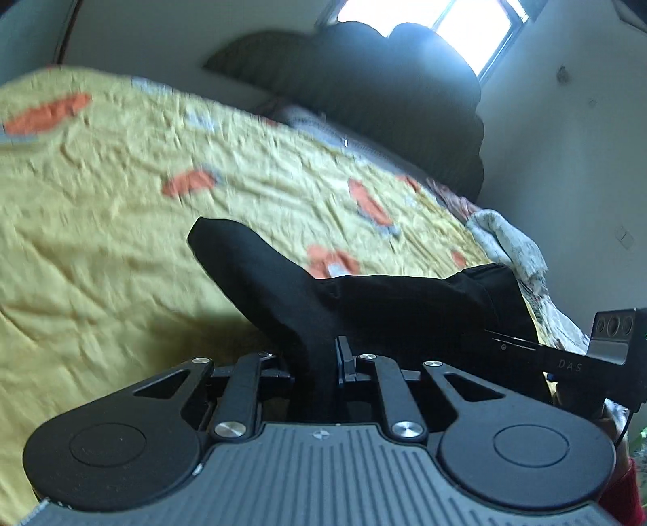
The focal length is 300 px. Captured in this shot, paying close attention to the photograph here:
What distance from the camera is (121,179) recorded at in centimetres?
25.6

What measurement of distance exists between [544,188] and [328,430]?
243.9 centimetres

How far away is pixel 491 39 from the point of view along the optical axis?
1296 millimetres

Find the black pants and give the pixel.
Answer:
(387, 304)

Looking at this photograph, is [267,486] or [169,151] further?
[169,151]

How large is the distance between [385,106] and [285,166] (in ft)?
4.060

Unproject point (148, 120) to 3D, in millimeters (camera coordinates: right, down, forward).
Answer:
(-272, -239, 379)

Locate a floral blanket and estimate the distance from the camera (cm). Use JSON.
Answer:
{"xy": [509, 242], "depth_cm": 102.7}

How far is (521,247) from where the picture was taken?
101.7 cm

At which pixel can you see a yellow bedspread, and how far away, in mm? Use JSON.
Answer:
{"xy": [121, 211], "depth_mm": 229}

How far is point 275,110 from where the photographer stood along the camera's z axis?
3.820 ft

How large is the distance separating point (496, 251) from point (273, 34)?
1309mm

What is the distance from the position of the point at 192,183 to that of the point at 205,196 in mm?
28

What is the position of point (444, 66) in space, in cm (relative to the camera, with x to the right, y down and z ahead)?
(70.7, -116.7, 132.6)

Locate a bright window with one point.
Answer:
(464, 24)

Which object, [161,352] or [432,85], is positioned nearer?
[161,352]

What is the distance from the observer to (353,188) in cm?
61.6

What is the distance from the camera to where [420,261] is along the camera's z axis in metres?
0.513

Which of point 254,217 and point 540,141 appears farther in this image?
point 540,141

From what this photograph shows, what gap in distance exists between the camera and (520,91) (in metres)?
1.556

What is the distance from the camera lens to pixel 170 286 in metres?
0.210
